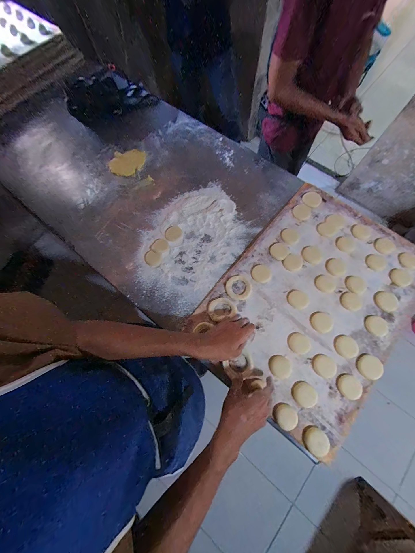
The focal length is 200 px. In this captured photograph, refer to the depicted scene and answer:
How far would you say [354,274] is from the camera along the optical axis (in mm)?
544

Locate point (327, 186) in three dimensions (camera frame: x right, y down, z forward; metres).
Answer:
(1.097, -0.825, 1.857)

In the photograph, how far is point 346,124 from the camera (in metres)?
0.695

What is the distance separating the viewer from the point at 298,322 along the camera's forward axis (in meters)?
0.507

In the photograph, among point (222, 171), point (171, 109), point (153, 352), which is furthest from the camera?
point (171, 109)

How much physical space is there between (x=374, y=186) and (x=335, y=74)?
116.7 cm

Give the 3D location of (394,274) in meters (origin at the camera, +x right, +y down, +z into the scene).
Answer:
(0.504, -0.004, 0.546)

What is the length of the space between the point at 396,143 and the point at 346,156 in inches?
17.85

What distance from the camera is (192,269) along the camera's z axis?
573 millimetres

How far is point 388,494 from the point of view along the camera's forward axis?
3.528 feet

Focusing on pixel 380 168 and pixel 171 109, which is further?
pixel 380 168

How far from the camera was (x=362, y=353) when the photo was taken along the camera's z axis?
0.479 m

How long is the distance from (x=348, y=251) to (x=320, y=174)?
171.7 cm

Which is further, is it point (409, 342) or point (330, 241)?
point (409, 342)

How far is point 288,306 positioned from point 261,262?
0.138m

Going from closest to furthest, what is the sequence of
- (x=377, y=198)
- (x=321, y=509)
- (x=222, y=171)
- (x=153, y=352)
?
(x=153, y=352), (x=222, y=171), (x=321, y=509), (x=377, y=198)

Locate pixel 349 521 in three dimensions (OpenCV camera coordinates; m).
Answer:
(0.686, 1.184, 0.977)

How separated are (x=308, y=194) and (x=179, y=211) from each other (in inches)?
15.90

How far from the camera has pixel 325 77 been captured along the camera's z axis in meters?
0.729

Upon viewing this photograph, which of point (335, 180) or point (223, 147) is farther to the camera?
point (335, 180)

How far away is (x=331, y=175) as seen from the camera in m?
1.841

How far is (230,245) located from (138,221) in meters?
0.296

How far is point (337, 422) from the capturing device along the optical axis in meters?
0.435
